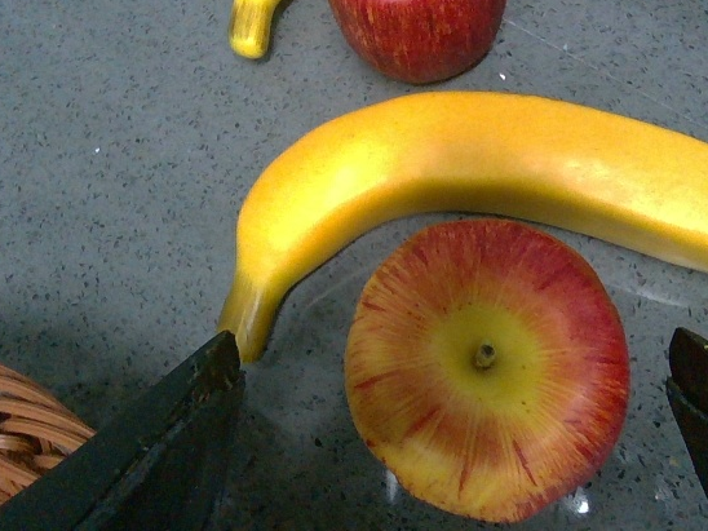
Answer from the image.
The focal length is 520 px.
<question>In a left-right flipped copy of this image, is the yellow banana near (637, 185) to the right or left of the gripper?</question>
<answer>Left</answer>
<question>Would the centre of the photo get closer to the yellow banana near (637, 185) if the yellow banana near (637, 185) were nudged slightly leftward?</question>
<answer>Yes</answer>
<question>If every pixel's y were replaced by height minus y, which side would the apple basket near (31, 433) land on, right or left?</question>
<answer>Left</answer>
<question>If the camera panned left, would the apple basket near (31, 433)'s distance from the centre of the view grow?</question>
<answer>No</answer>
